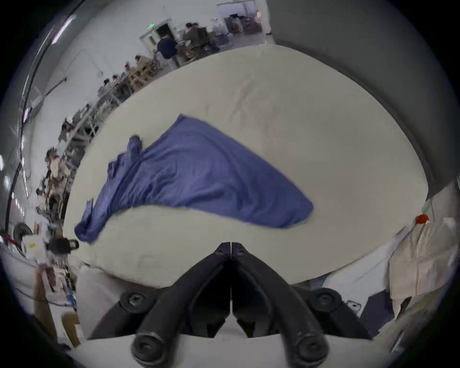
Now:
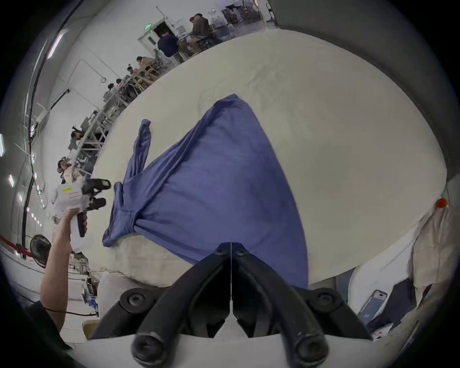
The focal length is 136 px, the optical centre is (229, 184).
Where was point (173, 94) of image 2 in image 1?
[164, 100]
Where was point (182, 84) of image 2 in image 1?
[174, 90]
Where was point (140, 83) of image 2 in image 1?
[135, 82]
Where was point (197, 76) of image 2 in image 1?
[189, 85]
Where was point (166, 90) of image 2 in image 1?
[158, 95]
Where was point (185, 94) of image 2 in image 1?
[175, 101]
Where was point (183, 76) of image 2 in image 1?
[176, 83]
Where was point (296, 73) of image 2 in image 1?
[279, 89]
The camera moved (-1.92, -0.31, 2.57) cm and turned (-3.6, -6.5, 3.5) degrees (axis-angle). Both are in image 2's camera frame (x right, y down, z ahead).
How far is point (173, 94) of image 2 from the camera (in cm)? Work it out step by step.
In image 1: (164, 100)
Lens distortion: too large to triangulate
Estimated depth ≈ 51.2 cm
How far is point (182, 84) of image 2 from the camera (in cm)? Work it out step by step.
In image 1: (174, 90)
Lens distortion: too large to triangulate
Estimated depth ≈ 52.8 cm
